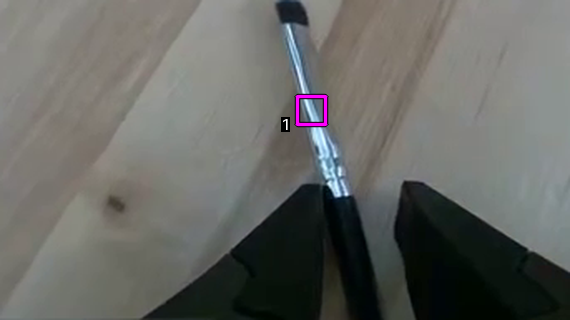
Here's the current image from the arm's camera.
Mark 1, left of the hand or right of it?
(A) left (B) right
A

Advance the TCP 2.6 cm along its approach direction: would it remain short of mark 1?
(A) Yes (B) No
B

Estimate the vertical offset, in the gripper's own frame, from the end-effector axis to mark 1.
Up 2 cm

